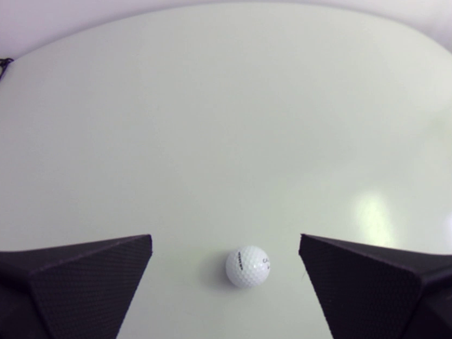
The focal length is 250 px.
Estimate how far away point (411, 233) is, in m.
0.265
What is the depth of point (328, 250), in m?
0.085
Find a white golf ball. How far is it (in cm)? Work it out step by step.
Position in the image: (247, 265)
Opposite edges: (226, 266), (270, 266)
Span in pixels = 270 - 226 = 44 px
Physical span: about 4.1 cm
Distance = focal length * physical span / span in pixels = 250 * 4.1 / 44 = 23.3 cm
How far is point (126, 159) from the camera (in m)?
0.297
